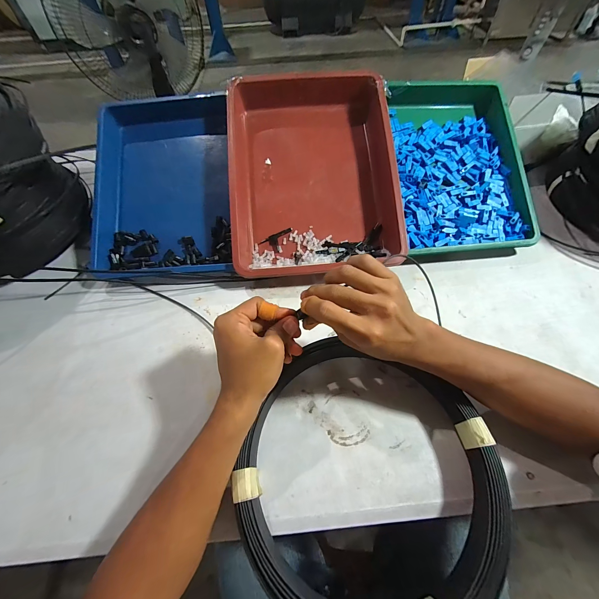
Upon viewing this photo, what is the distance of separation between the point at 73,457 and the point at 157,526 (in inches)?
6.57

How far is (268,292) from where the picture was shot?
1.371 ft

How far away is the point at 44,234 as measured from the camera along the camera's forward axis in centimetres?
42.8

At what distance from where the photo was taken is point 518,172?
44.0cm

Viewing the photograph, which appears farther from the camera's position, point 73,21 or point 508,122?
point 73,21

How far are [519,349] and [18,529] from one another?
0.61 metres

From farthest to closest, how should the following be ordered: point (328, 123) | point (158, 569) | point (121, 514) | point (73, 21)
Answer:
point (73, 21)
point (328, 123)
point (121, 514)
point (158, 569)

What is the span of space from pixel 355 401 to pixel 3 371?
0.47 meters

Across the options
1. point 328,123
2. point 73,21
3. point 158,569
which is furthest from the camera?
point 73,21

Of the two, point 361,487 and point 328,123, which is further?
point 328,123

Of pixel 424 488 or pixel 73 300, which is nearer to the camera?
pixel 424 488

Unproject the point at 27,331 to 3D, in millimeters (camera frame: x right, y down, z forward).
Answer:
(-412, 48, 394)

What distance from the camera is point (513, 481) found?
27.5cm

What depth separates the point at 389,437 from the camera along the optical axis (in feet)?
0.99

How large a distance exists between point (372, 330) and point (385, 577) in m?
0.45

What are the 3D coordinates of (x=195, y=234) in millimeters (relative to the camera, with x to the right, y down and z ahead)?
(-180, -113, 450)

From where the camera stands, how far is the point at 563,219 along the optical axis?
479 mm

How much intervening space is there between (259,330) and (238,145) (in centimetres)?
36.7

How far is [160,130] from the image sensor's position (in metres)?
0.50

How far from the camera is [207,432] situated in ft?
0.76

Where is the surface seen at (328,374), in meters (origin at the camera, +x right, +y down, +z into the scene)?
(0.039, 0.100, 0.347)

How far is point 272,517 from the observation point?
0.872 ft

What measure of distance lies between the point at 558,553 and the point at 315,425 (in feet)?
3.57
